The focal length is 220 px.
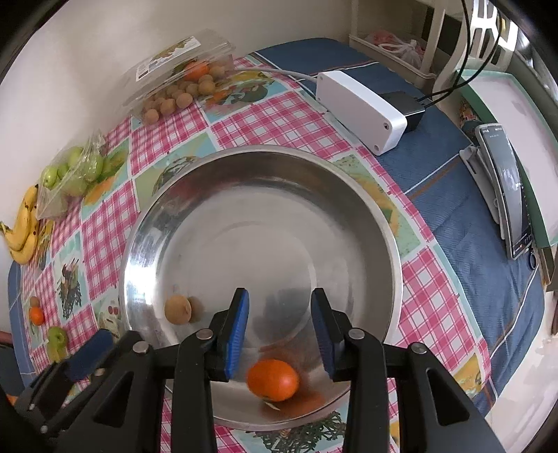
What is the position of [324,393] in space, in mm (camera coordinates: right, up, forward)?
(34, -111, 122)

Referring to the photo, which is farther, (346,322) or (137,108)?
(137,108)

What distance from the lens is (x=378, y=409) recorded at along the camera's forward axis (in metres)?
0.04

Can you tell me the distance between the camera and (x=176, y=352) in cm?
7.1

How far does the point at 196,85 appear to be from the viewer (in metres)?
0.24

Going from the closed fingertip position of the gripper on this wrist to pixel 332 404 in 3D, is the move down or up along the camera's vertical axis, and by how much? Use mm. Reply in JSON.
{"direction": "down", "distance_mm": 75}

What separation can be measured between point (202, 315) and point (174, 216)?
9.6 cm

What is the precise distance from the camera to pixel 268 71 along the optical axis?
24.9 centimetres

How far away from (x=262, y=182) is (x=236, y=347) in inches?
5.79

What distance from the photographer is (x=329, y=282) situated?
0.17m

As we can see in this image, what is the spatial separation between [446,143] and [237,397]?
0.36 meters

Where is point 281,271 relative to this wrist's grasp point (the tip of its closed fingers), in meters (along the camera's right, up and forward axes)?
(0.002, 0.010, 0.045)

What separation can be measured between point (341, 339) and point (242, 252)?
0.412ft

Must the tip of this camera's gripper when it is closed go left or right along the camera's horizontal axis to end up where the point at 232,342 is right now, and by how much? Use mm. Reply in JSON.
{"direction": "left", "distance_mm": 19}

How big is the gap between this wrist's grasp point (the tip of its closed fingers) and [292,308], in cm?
4.2

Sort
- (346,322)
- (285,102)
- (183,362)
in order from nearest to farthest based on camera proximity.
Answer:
1. (183,362)
2. (346,322)
3. (285,102)

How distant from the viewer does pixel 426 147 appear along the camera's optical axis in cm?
19.5

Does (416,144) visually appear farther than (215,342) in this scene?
Yes

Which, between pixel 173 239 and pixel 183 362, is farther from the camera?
pixel 173 239

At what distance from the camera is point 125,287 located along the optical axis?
0.505 feet

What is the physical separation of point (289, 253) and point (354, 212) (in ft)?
0.21

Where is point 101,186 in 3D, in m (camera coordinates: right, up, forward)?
(-0.267, 0.080, 0.235)

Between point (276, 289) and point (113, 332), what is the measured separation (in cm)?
19.7

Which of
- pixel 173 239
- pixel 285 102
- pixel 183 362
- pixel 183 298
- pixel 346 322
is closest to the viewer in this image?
pixel 183 362

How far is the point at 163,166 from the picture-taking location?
22.4 cm

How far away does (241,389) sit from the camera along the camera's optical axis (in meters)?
0.14

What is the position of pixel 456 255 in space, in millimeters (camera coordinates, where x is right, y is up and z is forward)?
(176, -16, 156)
